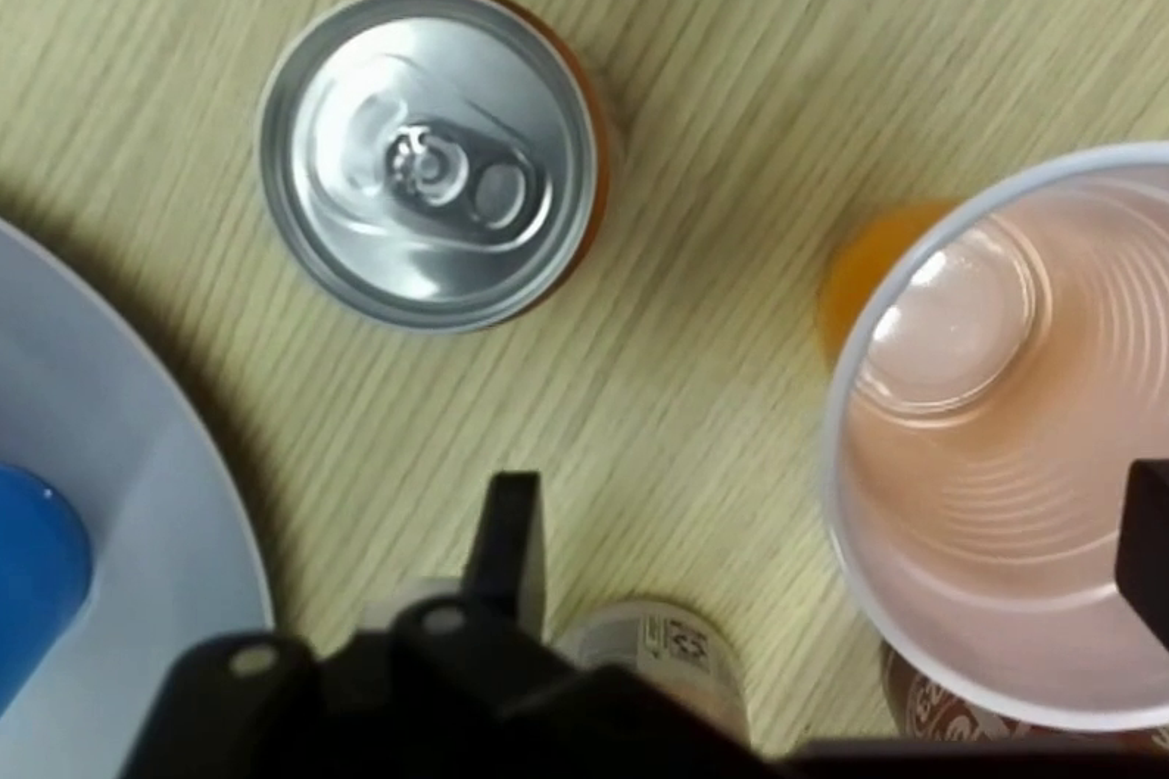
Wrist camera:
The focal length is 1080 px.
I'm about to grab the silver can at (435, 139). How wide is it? 5.4 centimeters wide.
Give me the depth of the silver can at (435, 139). The depth is 16.9 centimeters.
